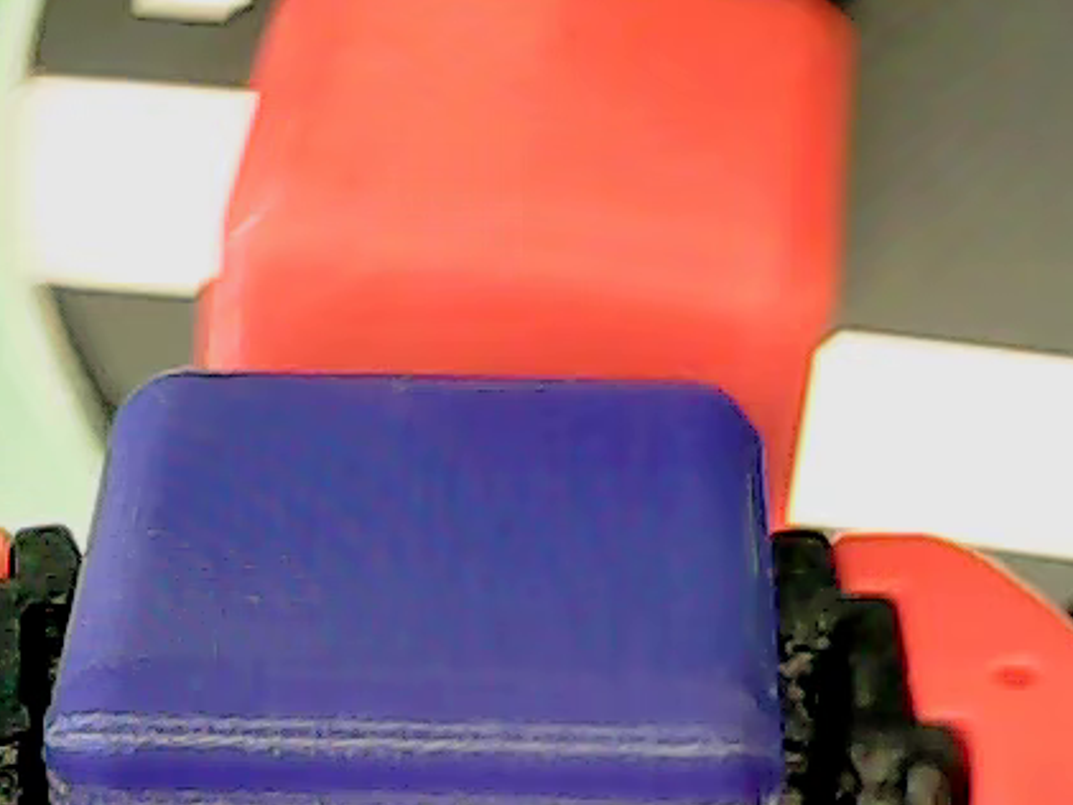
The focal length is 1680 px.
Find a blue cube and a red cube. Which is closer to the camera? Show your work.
Blue cube: pixel (419, 747), depth ≈ 9.8 cm
Red cube: pixel (572, 171), depth ≈ 13.7 cm
Compare the depths: 9.8 < 13.7
Closer: blue cube
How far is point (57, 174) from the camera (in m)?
0.186
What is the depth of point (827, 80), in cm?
14.9
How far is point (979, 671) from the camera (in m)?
0.116
